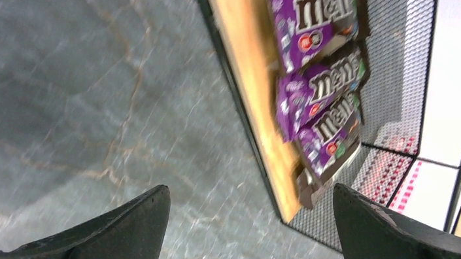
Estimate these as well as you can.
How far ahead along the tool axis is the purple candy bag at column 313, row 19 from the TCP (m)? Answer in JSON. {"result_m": 0.131}
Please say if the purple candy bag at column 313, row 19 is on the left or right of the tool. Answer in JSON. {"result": "right"}
